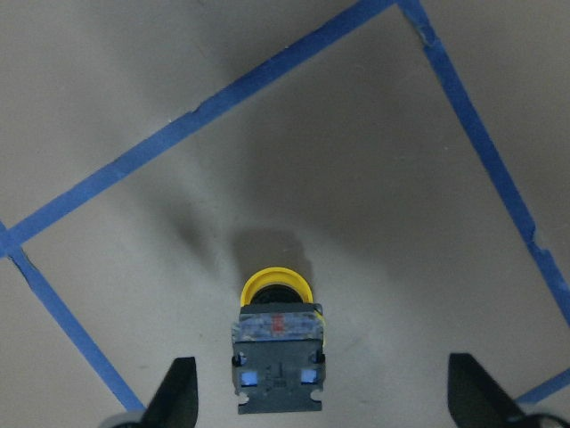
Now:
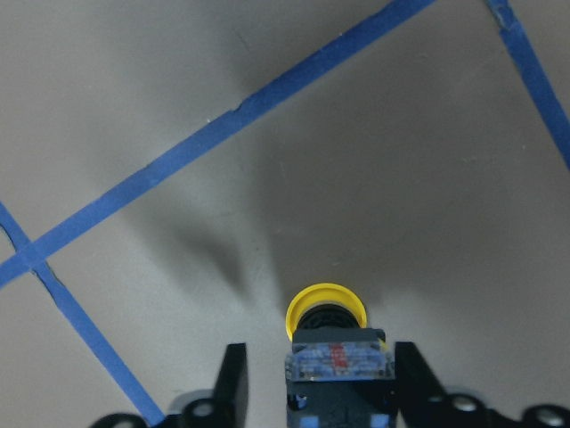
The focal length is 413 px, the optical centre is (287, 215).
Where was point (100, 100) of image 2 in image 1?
[72, 101]
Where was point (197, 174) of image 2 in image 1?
[160, 168]
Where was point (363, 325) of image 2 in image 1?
[308, 302]
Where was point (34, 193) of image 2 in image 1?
[10, 185]
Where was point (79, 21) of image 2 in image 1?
[53, 31]
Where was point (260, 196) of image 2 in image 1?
[217, 189]
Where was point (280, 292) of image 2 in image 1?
[236, 276]
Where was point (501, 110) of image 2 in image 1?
[426, 115]
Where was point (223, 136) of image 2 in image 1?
[184, 135]
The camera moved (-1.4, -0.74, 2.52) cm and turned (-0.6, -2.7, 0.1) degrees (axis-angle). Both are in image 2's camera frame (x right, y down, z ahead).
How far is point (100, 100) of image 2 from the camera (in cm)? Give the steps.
In image 1: (72, 101)
Lens distortion: small
Corrected for the turn = (72, 101) rotated by (0.6, 2.7, -0.1) degrees = (95, 99)
Disparity in x = 95 − 100 = -5 px, too small to triangulate
Estimated depth ≈ 18.6 cm
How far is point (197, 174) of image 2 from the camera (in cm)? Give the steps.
In image 1: (160, 168)
Lens distortion: small
Corrected for the turn = (160, 168) rotated by (0.6, 2.7, -0.1) degrees = (181, 164)
Disparity in x = 181 − 197 = -16 px
Pixels from centre = 181 − 287 = -106 px
Depth = (focal length × move right − pixels from centre × move ahead) / disparity = (413 × (-1.4) − (-106) × 2.52) / (-16) = (-578.2 − (-267.12)) / (-16) = -311.08 / (-16) = 19.4 cm
